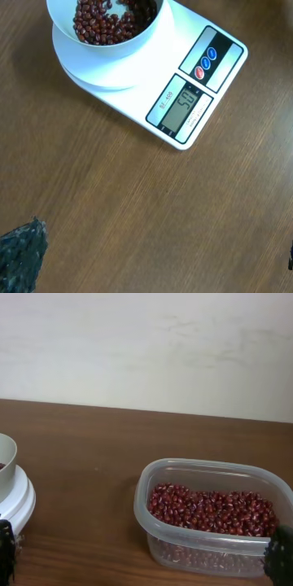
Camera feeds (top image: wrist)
In the left-right direction, the grey display at [181, 101] is displaced from the claw by 1.0 cm right.
Seen from the camera, the grey display at [181, 101] lies at a depth of 31.3 cm.
